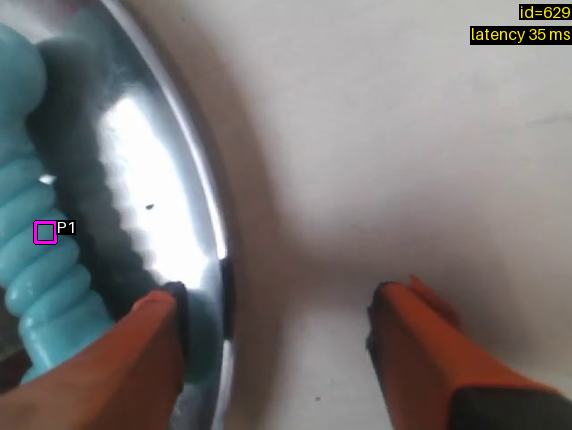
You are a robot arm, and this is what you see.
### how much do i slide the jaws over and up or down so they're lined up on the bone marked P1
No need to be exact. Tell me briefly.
I'd say 75 millimetres left and 12 millimetres up.

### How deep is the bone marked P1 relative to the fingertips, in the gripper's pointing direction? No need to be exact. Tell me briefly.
That'd be 27 millimetres.

